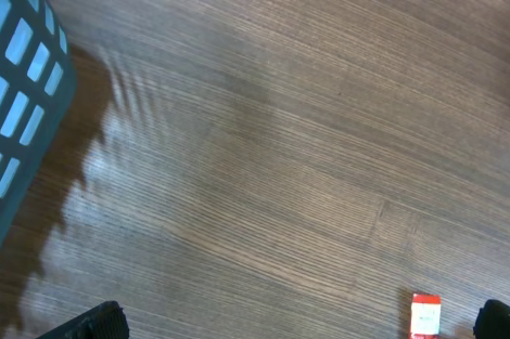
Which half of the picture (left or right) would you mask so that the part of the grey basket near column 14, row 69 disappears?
left
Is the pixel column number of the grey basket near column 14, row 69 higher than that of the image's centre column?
no
